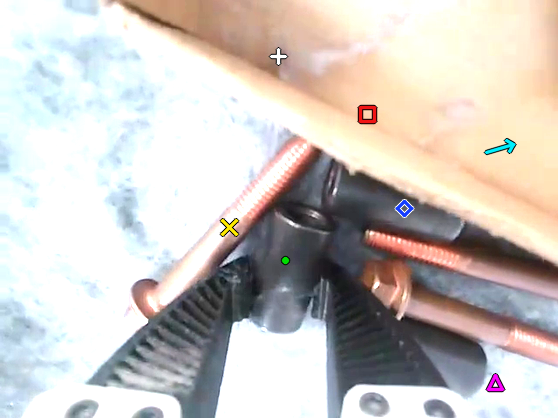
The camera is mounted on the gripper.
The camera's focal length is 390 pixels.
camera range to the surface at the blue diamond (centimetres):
10.5
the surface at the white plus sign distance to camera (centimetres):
10.4
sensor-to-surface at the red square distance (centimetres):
10.8
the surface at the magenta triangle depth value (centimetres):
13.3
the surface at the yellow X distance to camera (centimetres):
11.4
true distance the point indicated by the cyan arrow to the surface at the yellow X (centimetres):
8.3
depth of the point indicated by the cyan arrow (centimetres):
10.9
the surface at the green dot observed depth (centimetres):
10.6
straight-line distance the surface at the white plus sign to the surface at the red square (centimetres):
2.8
